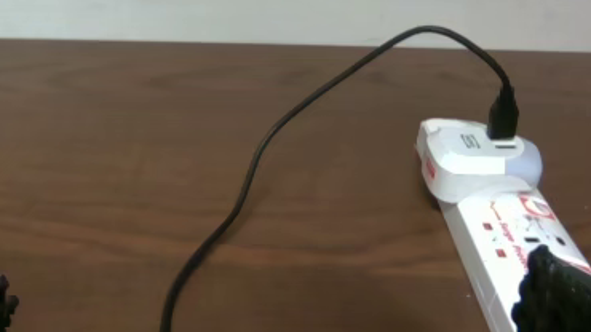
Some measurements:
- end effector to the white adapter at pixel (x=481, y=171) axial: 21.2 centimeters
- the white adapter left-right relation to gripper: right
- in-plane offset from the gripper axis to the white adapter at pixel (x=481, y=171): right 14.6 centimeters and down 9.3 centimeters
